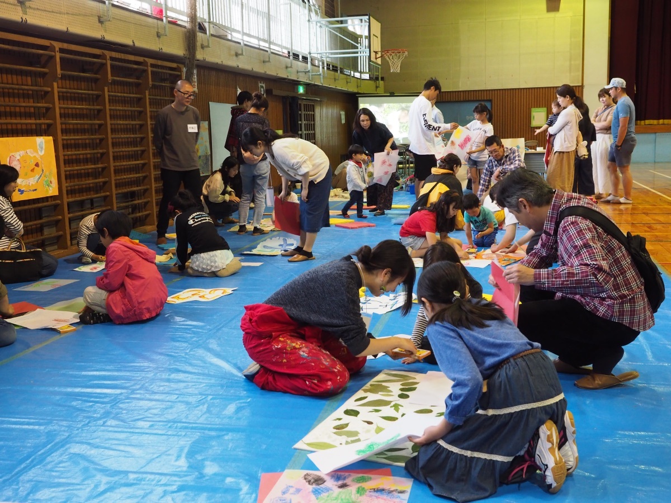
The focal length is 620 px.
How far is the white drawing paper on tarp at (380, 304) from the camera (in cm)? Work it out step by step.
Edges: (360, 306), (404, 301)
True size across the line of sight ≈ 29.2 cm
Size in the image = √((404 - 360)² + (306 - 301)²) = 44 px
Distance from the camera = focal length × true size / size in the image = 620 × 29.2 / 44 = 411.5 cm
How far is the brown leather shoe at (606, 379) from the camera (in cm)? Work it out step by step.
Edges: (576, 381), (638, 377)
True size across the line of sight ≈ 26.7 cm
Size in the image = √((638 - 576)² + (381 - 377)²) = 62 px
Distance from the camera = focal length × true size / size in the image = 620 × 26.7 / 62 = 267.0 cm
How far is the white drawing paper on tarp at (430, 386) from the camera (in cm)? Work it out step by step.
Edges: (408, 401), (452, 382)
True size across the line of sight ≈ 20.0 cm
Size in the image = √((452 - 408)² + (401 - 382)²) = 48 px
Distance from the camera = focal length × true size / size in the image = 620 × 20.0 / 48 = 258.3 cm
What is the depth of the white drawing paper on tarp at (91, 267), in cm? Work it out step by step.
Edges: (73, 270), (105, 263)
True size across the line of sight ≈ 28.0 cm
Size in the image = √((105 - 73)² + (270 - 263)²) = 33 px
Distance from the camera = focal length × true size / size in the image = 620 × 28.0 / 33 = 526.1 cm
